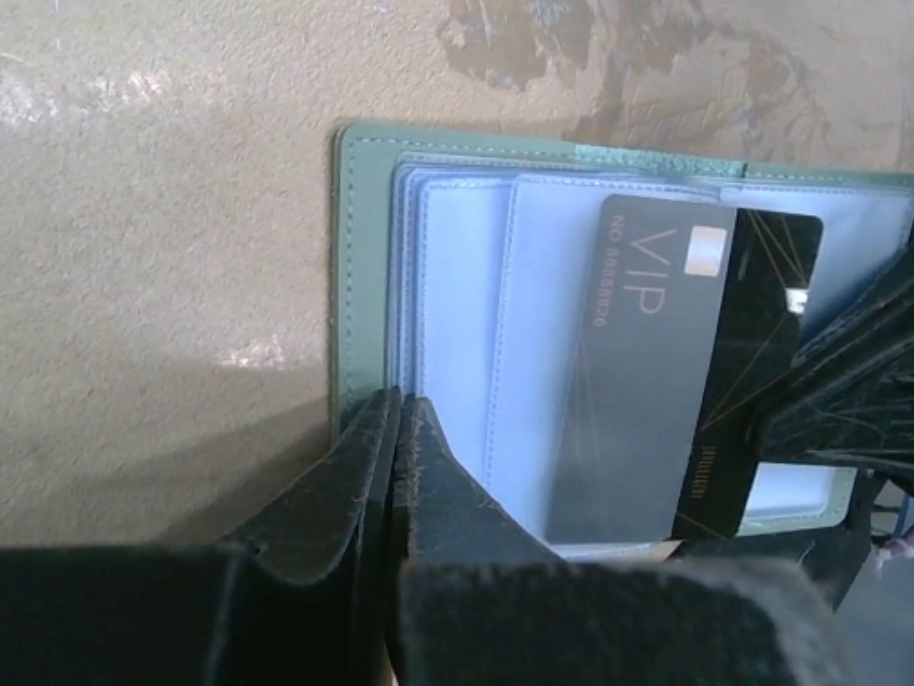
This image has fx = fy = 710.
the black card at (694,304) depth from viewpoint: 15.8 centimetres.
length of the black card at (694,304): 8.3 centimetres.
